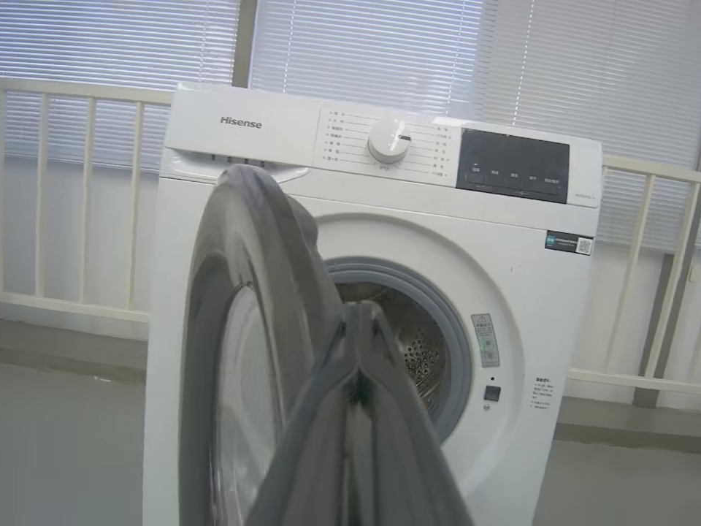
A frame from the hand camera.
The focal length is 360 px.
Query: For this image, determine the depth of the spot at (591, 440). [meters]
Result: About 1.194m
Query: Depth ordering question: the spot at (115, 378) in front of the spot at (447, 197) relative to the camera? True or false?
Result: False
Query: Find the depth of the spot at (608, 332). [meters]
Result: About 1.201m
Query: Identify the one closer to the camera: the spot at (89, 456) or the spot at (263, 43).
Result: The spot at (89, 456)
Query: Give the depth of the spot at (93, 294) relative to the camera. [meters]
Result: About 1.187m
